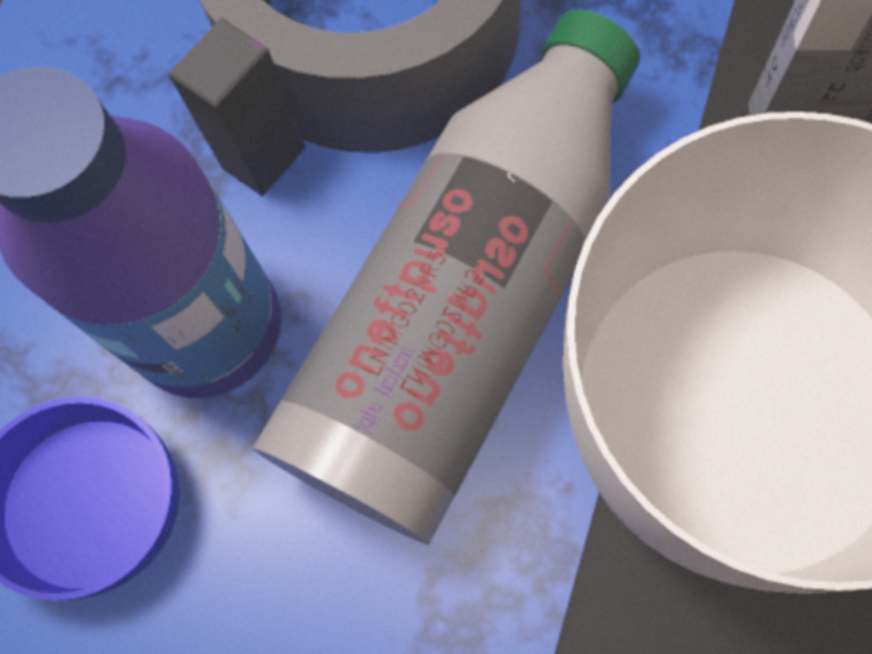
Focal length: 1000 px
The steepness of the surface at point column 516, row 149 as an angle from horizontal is 1°.
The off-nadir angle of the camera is 18°.
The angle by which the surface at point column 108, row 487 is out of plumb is 90°.
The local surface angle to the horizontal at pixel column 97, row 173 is 90°.
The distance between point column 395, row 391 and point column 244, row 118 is 10.1 cm.
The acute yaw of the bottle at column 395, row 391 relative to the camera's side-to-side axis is 61°.
